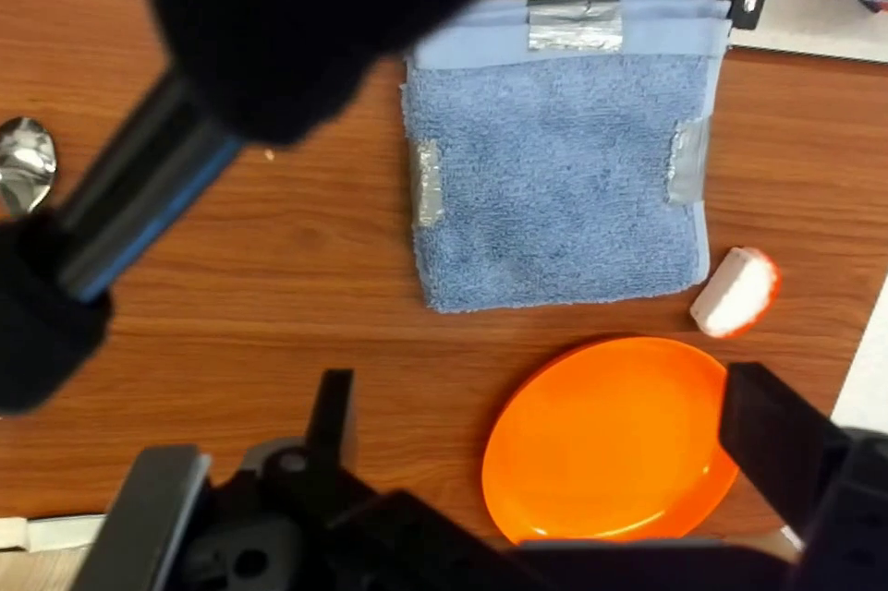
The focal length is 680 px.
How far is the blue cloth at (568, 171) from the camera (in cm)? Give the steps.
Actual span ≈ 14.2 cm
Endpoints: (565, 54), (572, 302)
Apparent span = √((572 - 565)² + (302 - 54)²) = 248 px
Depth = focal length × actual span / apparent span = 680 × 14.2 / 248 = 38.9 cm
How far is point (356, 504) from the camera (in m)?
0.099
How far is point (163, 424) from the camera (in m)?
0.432
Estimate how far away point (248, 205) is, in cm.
38.3
